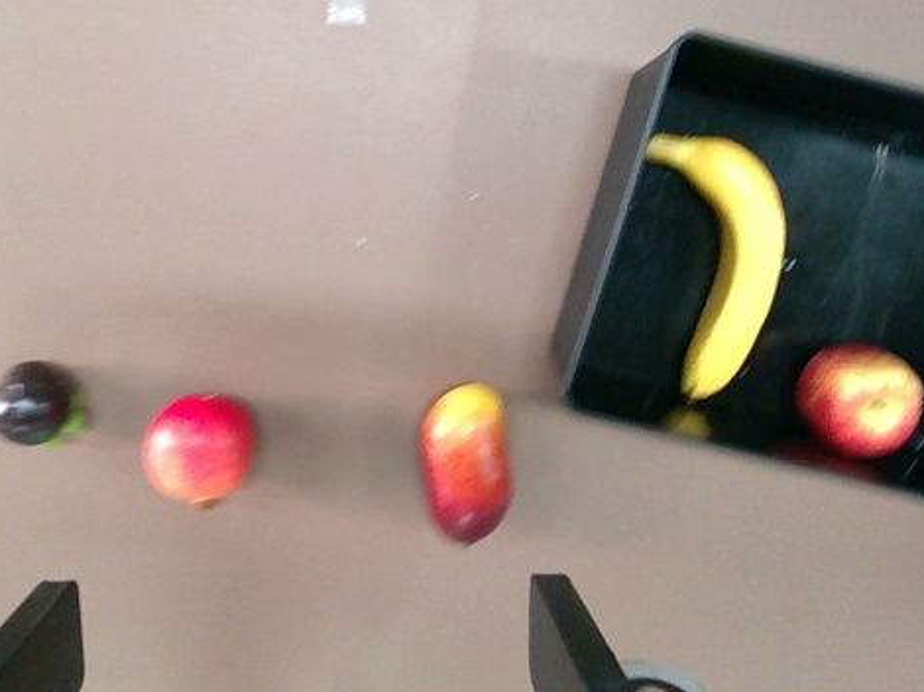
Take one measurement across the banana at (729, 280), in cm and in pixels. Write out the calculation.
Actual span: about 16.2 cm
Edges: (708, 137), (742, 364)
Span in pixels = sqrt((742 - 708)^2 + (364 - 137)^2) = 230 px
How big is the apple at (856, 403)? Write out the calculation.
Actual span: about 7.6 cm
Edges: (828, 441), (893, 355)
Span in pixels = sqrt((893 - 828)^2 + (441 - 355)^2) = 108 px
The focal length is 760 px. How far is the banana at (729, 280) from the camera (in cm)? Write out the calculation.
Depth = focal length * actual span / span in pixels = 760 * 16.2 / 230 = 53.5 cm
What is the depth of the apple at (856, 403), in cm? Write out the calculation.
Depth = focal length * actual span / span in pixels = 760 * 7.6 / 108 = 53.5 cm
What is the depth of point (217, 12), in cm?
53.5
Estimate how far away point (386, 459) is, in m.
0.600
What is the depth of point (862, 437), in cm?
50.4
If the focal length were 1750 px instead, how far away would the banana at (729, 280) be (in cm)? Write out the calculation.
Depth = focal length * actual span / span in pixels = 1750 * 16.2 / 230 = 123.3 cm
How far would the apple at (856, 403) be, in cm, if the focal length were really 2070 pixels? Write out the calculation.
Depth = focal length * actual span / span in pixels = 2070 * 7.6 / 108 = 145.7 cm
